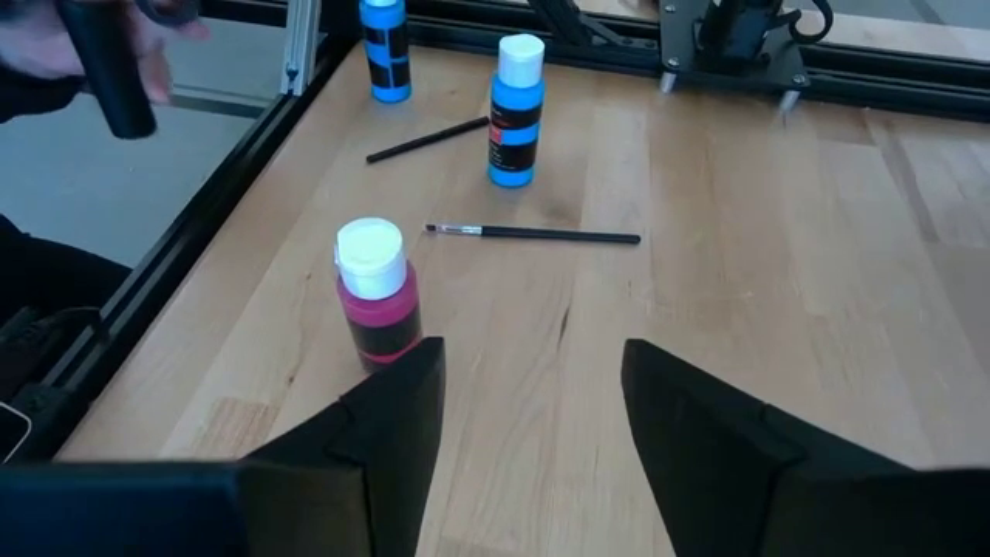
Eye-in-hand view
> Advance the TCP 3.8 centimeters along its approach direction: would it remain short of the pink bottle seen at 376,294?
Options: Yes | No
Yes
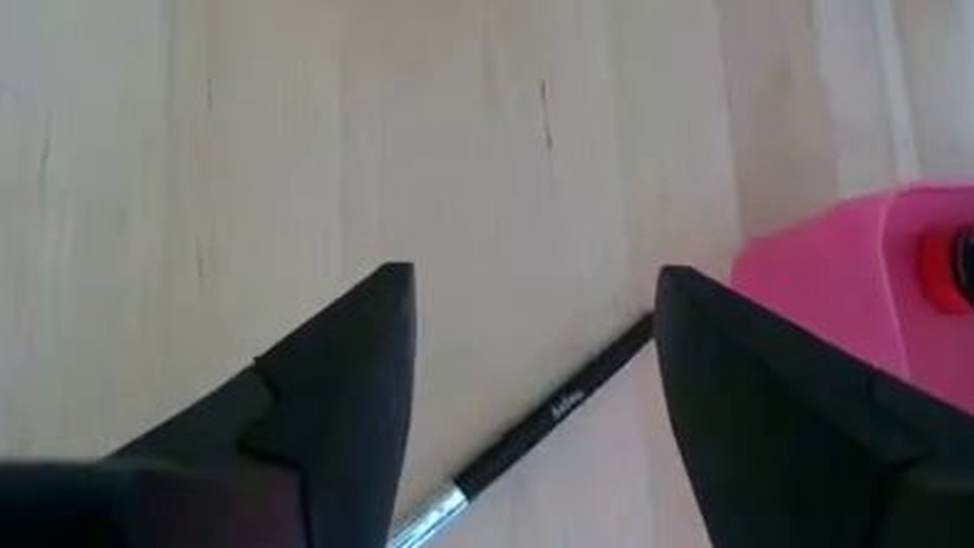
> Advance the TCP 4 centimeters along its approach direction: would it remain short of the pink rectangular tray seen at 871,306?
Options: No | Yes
Yes
